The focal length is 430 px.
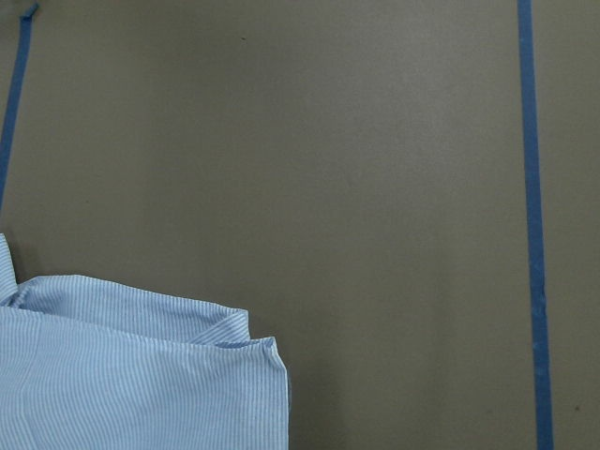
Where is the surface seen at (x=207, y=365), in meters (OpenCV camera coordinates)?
(-0.060, 0.090, 0.277)

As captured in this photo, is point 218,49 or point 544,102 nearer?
point 544,102

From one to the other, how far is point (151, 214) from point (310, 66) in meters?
0.165

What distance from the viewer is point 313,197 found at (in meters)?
0.313

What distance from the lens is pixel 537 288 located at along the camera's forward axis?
288mm

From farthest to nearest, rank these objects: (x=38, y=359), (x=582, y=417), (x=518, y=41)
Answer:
(x=518, y=41)
(x=38, y=359)
(x=582, y=417)

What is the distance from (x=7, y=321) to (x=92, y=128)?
0.152 metres

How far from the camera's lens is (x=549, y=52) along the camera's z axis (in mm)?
319

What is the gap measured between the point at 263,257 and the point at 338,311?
0.065 meters

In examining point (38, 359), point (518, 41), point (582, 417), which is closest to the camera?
point (582, 417)

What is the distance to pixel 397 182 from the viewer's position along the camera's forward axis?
12.20 inches

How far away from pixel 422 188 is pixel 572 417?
0.174 meters

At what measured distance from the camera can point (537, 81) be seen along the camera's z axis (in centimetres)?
31.6

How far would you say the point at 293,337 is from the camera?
0.968ft

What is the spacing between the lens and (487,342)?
0.934 feet

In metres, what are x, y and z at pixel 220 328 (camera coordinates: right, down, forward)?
(-0.052, 0.068, 0.281)

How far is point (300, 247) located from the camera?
306 millimetres

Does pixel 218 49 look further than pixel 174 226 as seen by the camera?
Yes

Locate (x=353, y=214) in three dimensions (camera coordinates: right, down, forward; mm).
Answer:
(37, -7, 308)

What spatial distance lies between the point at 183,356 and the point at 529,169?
26.8 cm

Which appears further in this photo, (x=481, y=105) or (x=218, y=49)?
(x=218, y=49)

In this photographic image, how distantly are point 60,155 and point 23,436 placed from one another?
0.653ft

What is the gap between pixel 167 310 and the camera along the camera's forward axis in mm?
301
